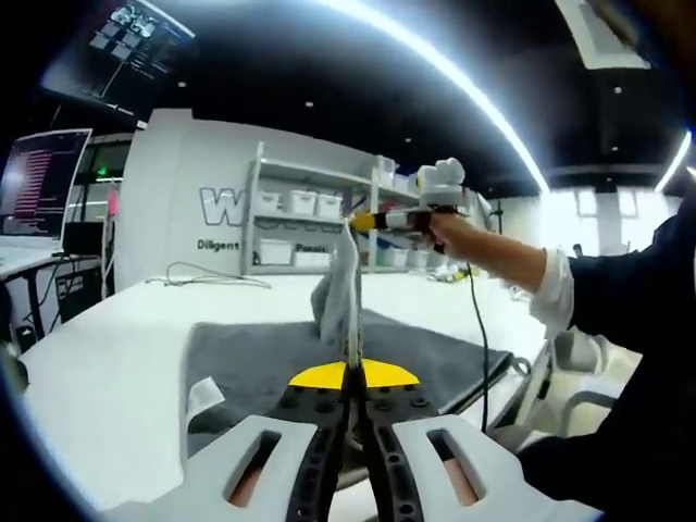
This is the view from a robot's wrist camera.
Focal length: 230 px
<question>From the camera's point of view, is the surface at (188, 293) more than 0.8 feet away?</question>
<answer>yes</answer>
<question>How far off is the surface at (309, 78) from whoever took this picture (feet)? Leave out the unit.</question>
<answer>6.1</answer>
<question>what's the real distance the surface at (487, 314) to the surface at (340, 116)
I need it in feet. Leave out the unit.</question>
<answer>9.7</answer>
<question>Kindly provide the distance between the surface at (475, 106) and the surface at (519, 218). I need it in feet. Leave out the unit.</question>
<answer>11.4</answer>
<question>Find the real distance, not the image one, between the surface at (482, 101) and the surface at (309, 78). I need it in feet. Leave out the unit.</question>
<answer>6.1</answer>
<question>checking depth order, the surface at (519, 218) or the surface at (482, 101) nearer the camera?</question>
<answer>surface at (482, 101)</answer>
<question>What distance is the surface at (340, 116) from the camera at (feet)? Leave out the unit.</question>
<answer>8.6</answer>
